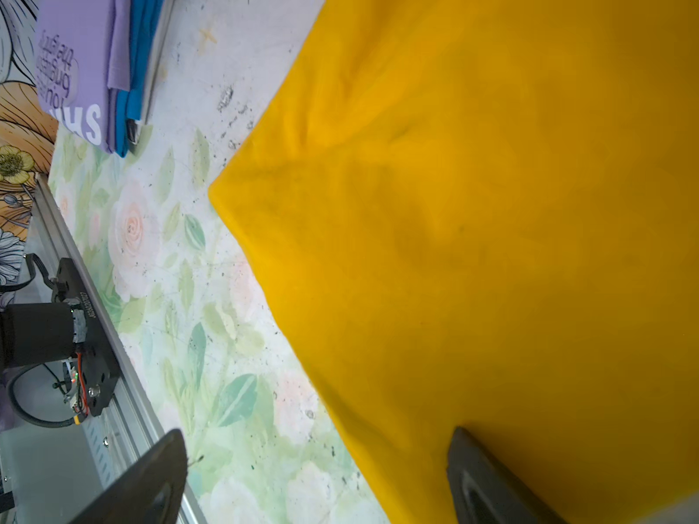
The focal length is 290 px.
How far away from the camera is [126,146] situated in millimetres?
266

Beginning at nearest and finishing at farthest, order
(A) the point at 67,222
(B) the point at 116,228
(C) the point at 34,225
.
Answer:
(B) the point at 116,228 → (A) the point at 67,222 → (C) the point at 34,225

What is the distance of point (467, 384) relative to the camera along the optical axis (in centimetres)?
9.9

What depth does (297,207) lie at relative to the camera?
0.419ft

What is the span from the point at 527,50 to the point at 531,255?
0.055 meters

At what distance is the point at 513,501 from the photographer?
6.5 cm

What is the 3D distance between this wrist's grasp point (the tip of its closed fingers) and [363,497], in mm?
76

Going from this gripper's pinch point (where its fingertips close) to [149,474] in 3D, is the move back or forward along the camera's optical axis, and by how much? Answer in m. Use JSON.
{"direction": "back", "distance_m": 0.027}

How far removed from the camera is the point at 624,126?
0.083 m

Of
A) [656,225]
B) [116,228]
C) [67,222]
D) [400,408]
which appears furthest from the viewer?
[67,222]

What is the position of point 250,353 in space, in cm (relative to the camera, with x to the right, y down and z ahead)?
(-6.6, 5.7, 18.4)

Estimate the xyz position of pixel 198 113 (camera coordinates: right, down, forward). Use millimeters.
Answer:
(-121, -110, 225)

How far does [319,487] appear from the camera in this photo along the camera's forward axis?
0.501 feet

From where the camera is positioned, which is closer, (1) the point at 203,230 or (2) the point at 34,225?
(1) the point at 203,230

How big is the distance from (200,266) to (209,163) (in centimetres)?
7.4

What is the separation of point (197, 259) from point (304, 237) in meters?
0.136

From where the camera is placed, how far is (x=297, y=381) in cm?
16.4

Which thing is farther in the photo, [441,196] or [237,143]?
[237,143]

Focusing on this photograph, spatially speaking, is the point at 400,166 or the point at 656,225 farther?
the point at 400,166

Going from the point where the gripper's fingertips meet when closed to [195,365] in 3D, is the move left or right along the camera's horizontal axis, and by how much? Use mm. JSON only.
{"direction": "left", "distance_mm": 107}

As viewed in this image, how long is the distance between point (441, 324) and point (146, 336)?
267 millimetres

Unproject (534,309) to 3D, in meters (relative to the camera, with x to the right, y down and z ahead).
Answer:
(0.052, 0.013, 0.090)

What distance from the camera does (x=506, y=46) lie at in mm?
96

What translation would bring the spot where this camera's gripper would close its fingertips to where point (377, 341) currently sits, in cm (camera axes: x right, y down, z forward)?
(2.2, -2.7, 1.9)

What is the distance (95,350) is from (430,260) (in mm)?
358

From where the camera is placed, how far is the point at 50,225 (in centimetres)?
40.0

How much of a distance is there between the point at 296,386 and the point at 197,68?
0.238 metres
